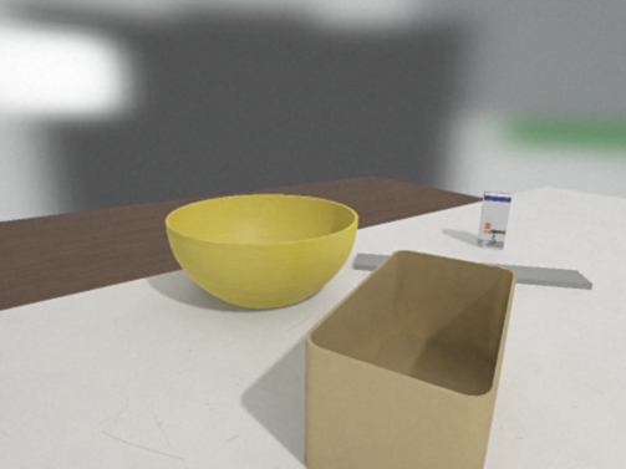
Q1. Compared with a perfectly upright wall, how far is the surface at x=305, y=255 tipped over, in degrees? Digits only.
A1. 6

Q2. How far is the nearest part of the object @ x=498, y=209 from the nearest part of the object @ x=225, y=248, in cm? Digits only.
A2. 18.7

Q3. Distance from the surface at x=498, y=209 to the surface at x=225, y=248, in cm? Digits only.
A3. 33.5

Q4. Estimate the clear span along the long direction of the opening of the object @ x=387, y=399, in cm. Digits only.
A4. 13.3

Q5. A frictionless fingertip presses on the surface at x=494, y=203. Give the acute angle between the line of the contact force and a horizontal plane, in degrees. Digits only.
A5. 0

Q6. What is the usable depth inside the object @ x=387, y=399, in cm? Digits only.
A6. 6.4

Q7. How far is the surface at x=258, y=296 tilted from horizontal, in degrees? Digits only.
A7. 51

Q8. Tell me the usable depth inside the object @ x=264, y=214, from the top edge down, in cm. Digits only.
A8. 6.6

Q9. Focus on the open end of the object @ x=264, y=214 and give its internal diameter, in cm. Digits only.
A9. 15.9

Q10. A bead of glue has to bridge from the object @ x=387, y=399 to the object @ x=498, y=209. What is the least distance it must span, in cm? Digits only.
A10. 23.6

